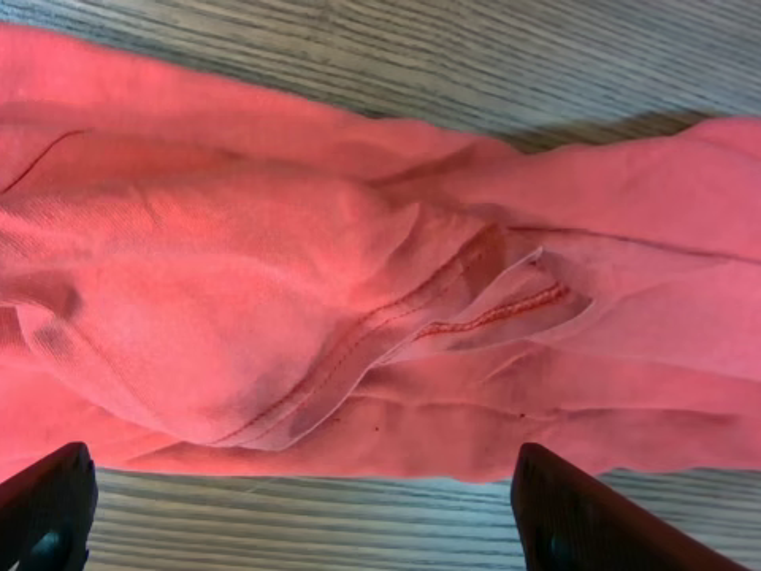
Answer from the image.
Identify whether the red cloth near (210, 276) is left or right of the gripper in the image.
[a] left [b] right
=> a
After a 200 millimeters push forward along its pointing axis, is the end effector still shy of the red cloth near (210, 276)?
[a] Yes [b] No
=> b
